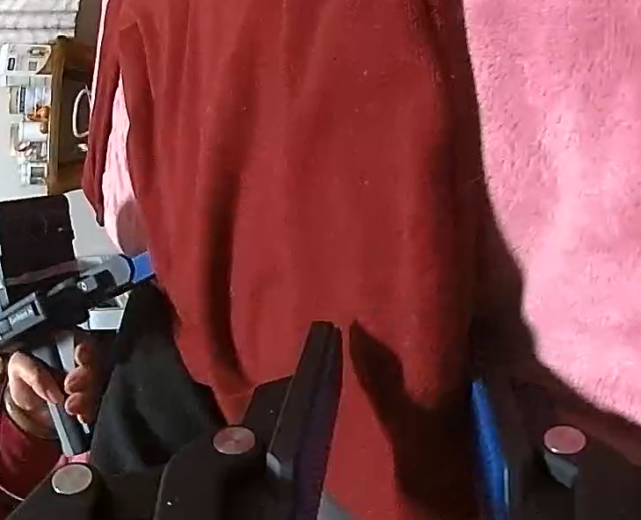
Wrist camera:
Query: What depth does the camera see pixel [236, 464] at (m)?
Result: 0.079 metres
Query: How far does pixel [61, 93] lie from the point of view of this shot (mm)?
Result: 1614 millimetres
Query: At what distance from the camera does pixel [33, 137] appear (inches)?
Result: 69.4 inches
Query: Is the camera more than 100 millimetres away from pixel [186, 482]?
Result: no
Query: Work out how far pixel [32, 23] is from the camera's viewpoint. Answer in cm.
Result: 163.6 centimetres
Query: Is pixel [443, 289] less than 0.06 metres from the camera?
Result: no
